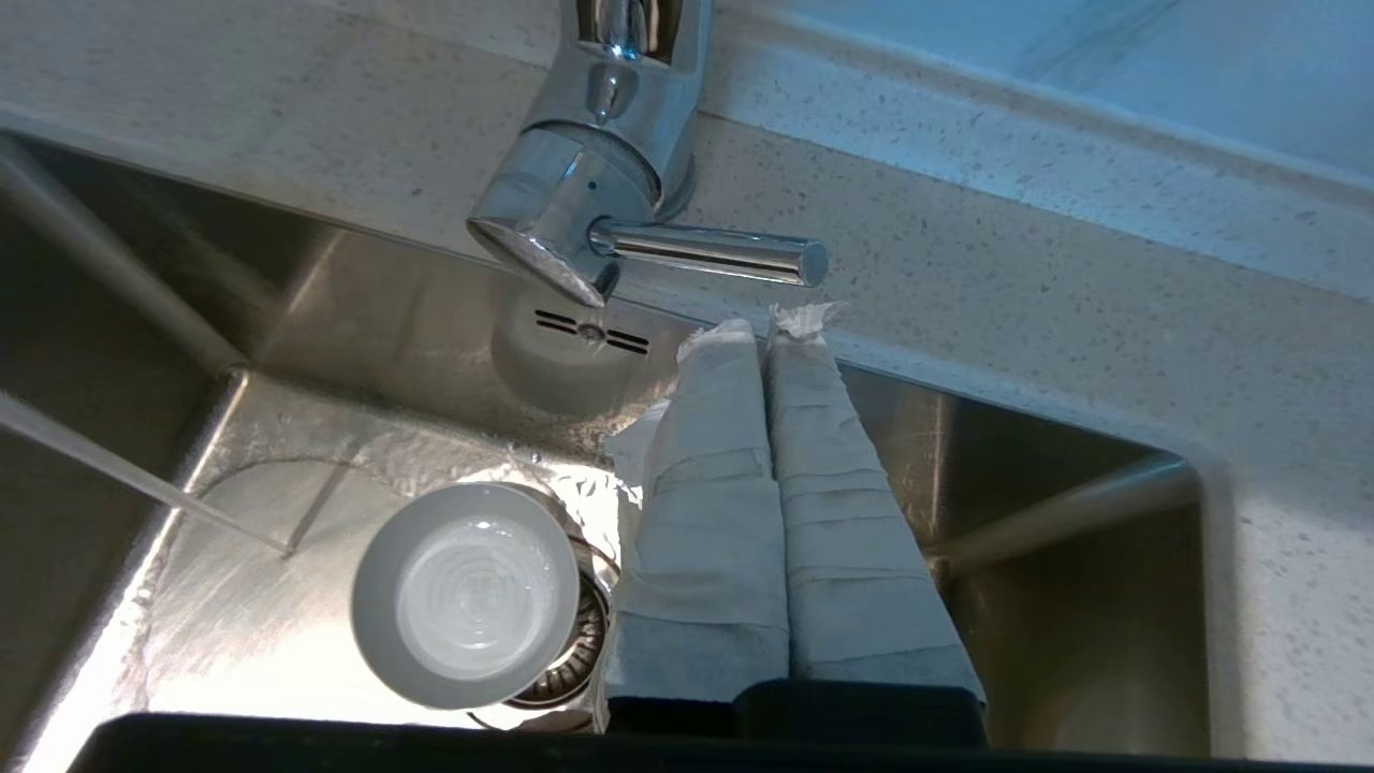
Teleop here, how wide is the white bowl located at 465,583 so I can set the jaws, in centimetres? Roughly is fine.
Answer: 12 cm
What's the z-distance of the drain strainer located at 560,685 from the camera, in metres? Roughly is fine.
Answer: 0.40 m
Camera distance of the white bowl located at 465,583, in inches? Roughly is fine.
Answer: 16 in
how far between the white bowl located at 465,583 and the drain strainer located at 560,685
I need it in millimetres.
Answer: 81 mm
